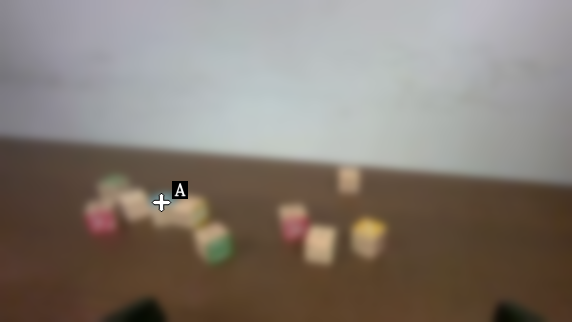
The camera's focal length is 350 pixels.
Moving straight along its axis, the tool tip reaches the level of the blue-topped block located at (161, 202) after 12.7in.
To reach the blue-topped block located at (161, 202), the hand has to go left.
